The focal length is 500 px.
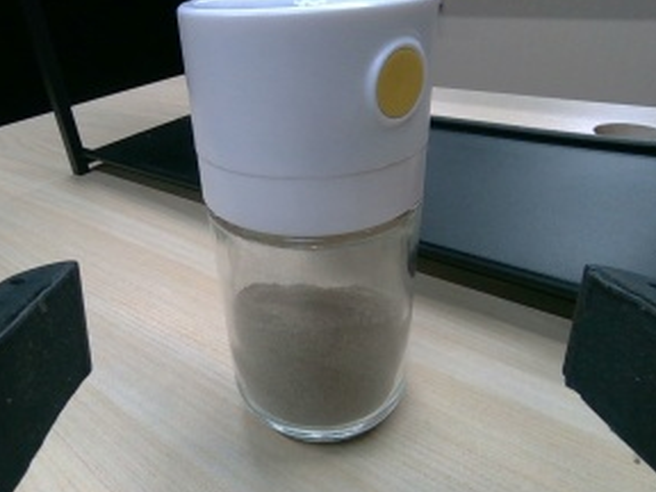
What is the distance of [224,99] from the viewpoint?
0.11 m

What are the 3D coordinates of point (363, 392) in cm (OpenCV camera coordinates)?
(1.1, 4.6, 15.7)

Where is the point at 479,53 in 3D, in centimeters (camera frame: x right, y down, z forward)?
(47.3, -60.9, 161.3)

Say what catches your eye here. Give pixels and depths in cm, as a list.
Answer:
- spice jar [313, 210]: 11.6 cm

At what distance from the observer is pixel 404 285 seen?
0.481ft

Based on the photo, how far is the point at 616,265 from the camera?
246 mm

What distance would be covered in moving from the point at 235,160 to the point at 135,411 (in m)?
0.12

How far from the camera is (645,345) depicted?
7.8 cm

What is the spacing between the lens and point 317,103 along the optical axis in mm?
103

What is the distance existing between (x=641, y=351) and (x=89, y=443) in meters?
0.17

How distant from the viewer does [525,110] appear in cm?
49.8

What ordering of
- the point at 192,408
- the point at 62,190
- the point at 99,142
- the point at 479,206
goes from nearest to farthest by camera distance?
the point at 192,408
the point at 479,206
the point at 62,190
the point at 99,142

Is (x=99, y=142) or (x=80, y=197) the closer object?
(x=80, y=197)

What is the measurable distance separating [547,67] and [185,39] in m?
1.65

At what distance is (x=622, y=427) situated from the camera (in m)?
0.08

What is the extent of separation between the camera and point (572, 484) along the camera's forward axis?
6.06 inches

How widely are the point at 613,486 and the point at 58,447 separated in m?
0.18

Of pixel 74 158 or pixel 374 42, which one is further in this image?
pixel 74 158
